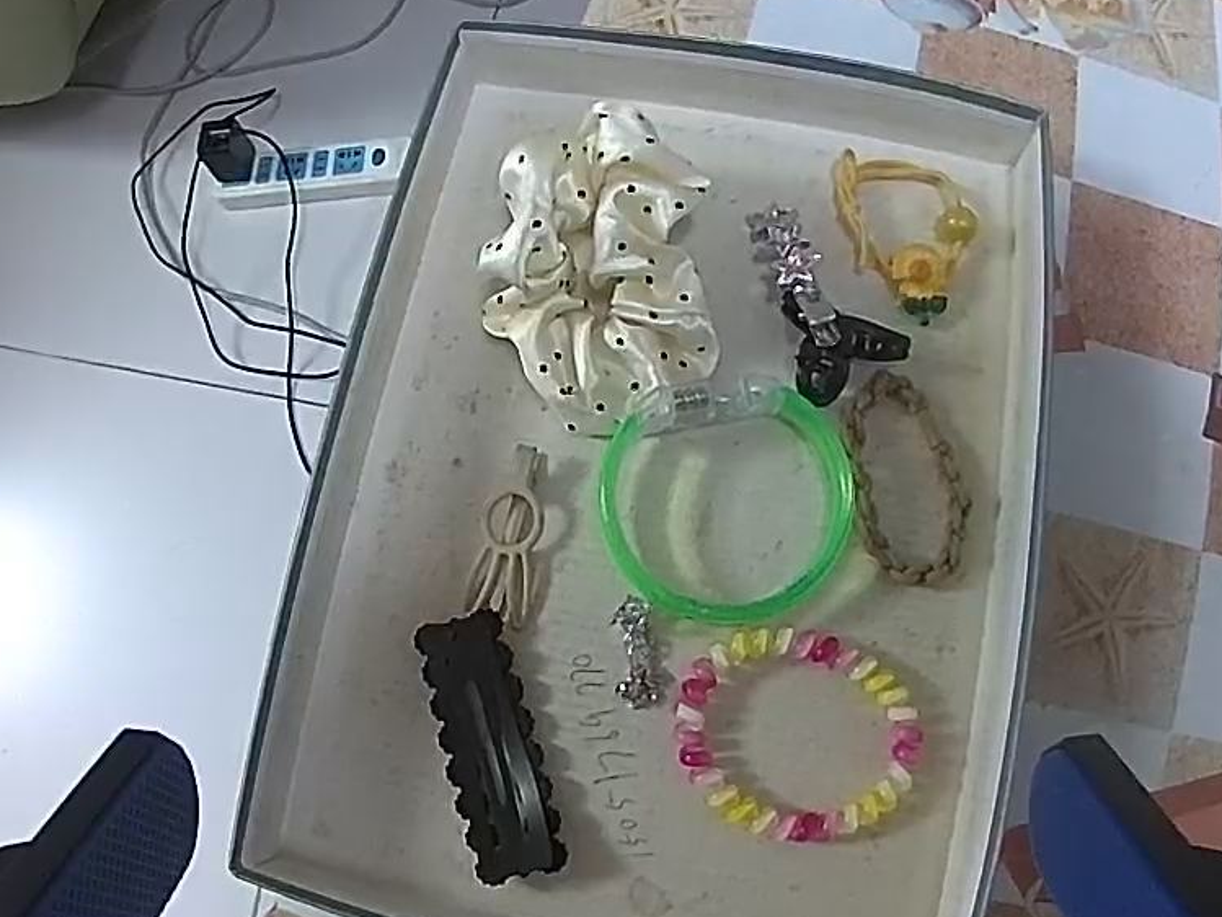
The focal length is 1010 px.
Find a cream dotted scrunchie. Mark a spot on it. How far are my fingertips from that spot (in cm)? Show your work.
Where the fingertips would meet: pixel (610, 713), depth: about 13.1 cm
Cream dotted scrunchie: pixel (594, 268), depth: about 30.3 cm
Ahead = object depth - fingertip depth = 30.3 - 13.1 = 17.2 cm
Right of the fingertips: about -0.5 cm
Down from the fingertips: about -9.0 cm
Distance = sqrt(ahead^2 + right^2 + down^2) = sqrt(17.2^2 + (-0.5)^2 + (-9.0)^2) = 19.4 cm
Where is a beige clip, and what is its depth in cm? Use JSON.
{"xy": [513, 553], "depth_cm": 30.3}
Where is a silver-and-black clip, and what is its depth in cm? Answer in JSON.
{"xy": [814, 317], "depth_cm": 29.9}
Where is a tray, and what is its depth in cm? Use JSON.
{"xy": [1027, 480], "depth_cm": 28.5}
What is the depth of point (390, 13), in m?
1.067
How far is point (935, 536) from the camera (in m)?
0.304
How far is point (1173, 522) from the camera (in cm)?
30.3
